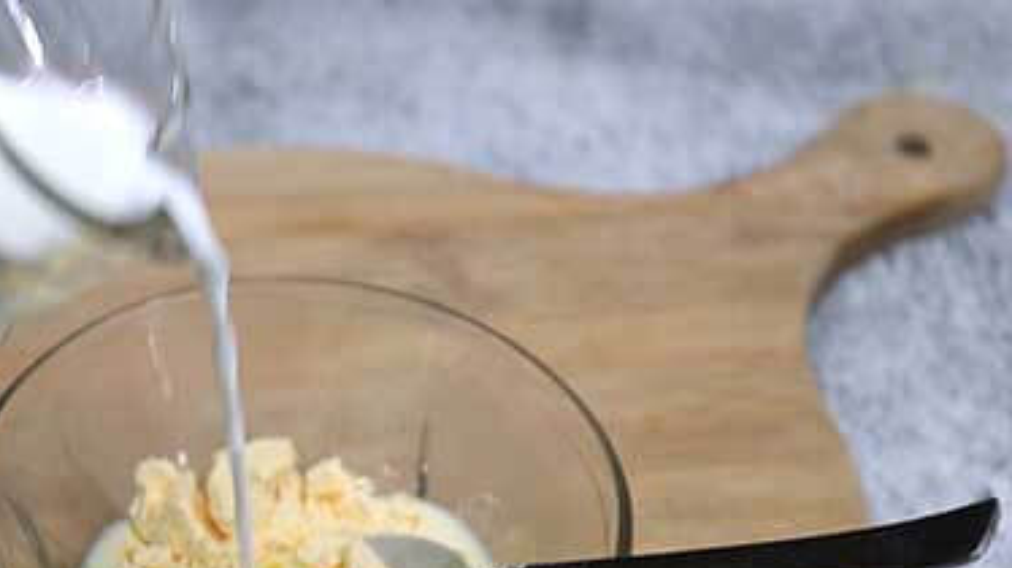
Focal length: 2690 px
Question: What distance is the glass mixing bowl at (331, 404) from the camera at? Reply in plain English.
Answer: 0.697 m.

